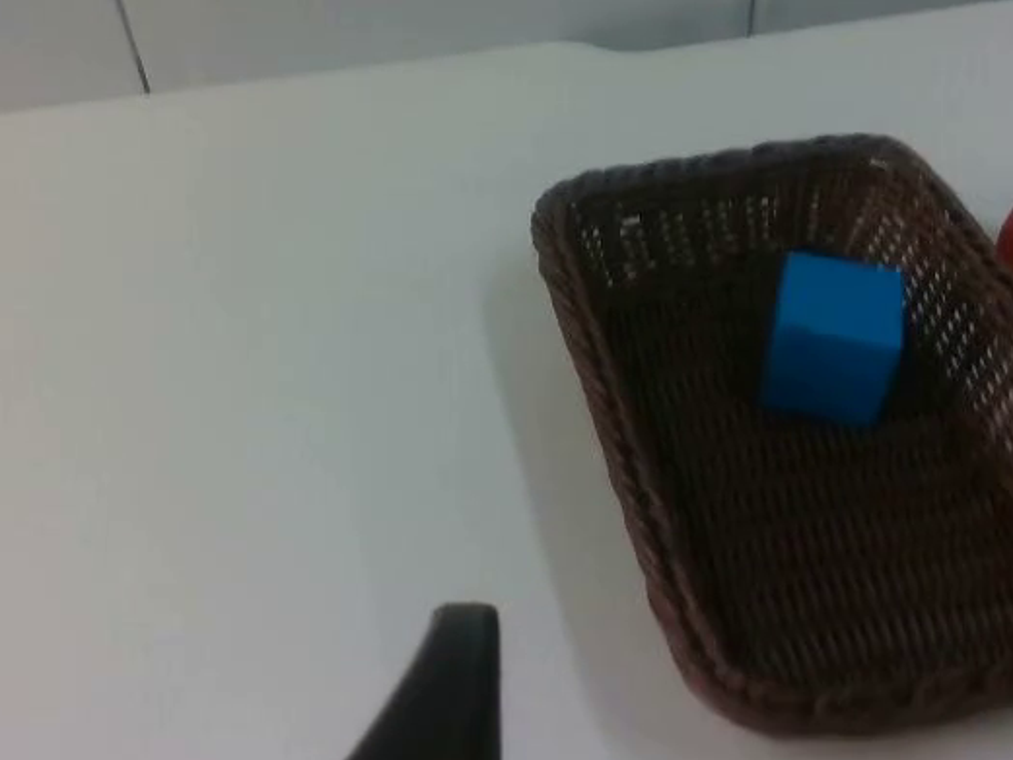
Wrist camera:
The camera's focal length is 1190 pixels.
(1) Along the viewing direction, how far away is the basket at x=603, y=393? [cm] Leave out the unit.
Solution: 46.2
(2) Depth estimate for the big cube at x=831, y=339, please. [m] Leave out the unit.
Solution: 0.488
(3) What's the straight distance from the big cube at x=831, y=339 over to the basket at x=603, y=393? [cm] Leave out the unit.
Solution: 10.0
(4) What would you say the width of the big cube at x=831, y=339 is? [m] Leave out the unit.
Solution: 0.051
